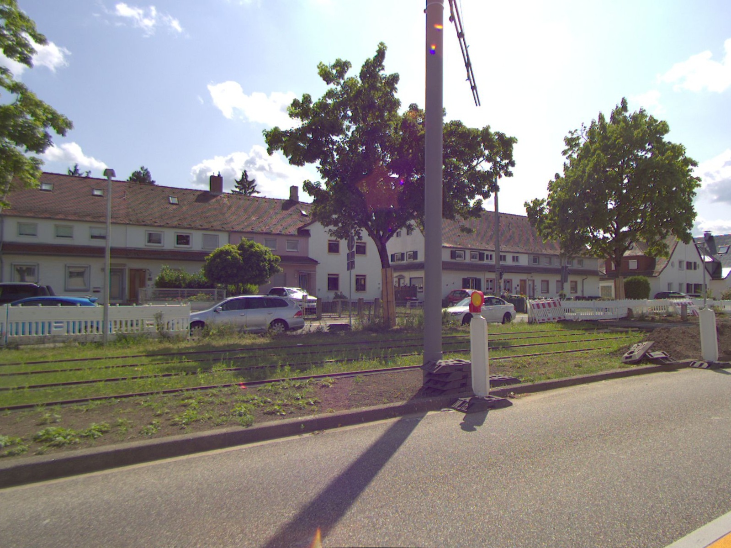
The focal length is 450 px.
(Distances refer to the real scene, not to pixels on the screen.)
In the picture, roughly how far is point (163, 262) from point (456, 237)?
27351mm

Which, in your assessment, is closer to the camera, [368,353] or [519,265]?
[368,353]

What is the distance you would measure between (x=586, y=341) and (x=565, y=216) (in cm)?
1174

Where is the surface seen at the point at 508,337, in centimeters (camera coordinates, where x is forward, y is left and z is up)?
(1372, -440, -188)

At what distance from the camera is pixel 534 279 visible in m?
48.5

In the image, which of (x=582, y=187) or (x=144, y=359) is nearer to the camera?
(x=144, y=359)

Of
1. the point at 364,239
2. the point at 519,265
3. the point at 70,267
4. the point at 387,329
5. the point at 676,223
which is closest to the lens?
the point at 387,329

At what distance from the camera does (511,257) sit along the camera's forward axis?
4698 cm

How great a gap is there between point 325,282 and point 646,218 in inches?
877

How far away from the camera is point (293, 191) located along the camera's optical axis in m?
39.5

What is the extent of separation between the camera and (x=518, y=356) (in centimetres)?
967

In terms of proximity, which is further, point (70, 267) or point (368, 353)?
point (70, 267)

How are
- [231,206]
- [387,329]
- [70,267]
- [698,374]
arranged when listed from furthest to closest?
[231,206]
[70,267]
[387,329]
[698,374]

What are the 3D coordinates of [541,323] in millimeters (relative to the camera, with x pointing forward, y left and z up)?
(19348, -7643, -2049)

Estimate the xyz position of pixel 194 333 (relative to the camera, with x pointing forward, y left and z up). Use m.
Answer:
(13.44, 5.05, -1.70)

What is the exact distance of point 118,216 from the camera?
29119mm

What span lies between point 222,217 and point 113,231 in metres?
7.08

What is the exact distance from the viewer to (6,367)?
8.65m

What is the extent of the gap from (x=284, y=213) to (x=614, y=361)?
31.1 m

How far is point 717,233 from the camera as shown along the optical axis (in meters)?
67.9

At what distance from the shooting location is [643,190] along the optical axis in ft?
79.8

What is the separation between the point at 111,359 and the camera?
375 inches

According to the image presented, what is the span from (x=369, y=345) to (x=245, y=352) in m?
3.12
